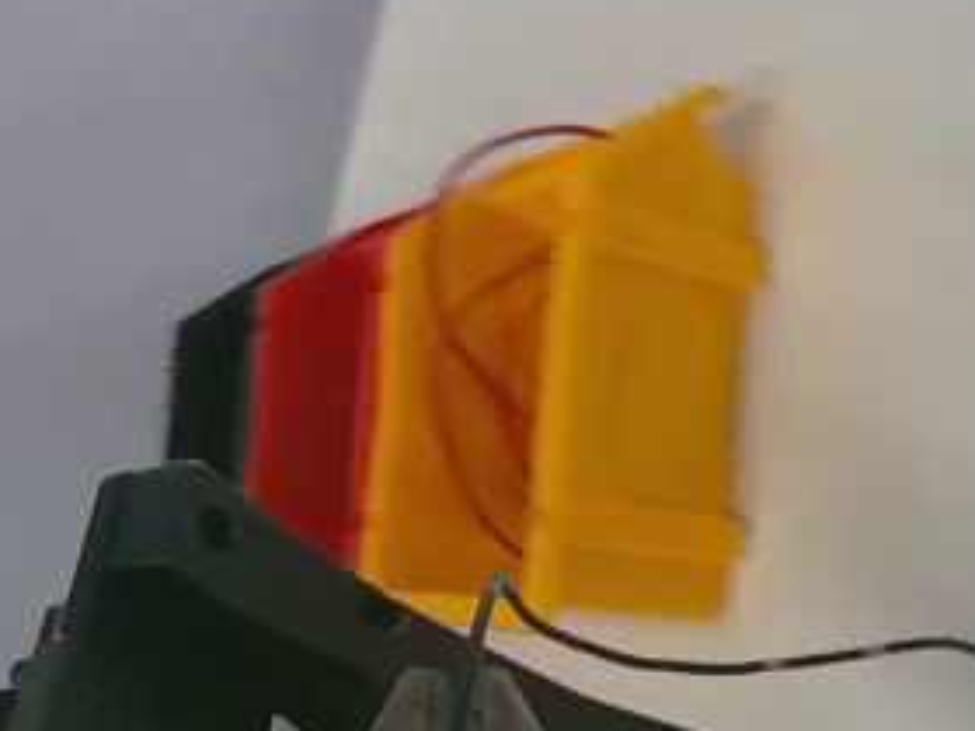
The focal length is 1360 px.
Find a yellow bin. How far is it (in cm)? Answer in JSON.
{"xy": [555, 412], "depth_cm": 39.8}
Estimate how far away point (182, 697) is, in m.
0.210
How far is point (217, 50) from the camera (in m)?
0.755
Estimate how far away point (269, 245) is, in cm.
80.9
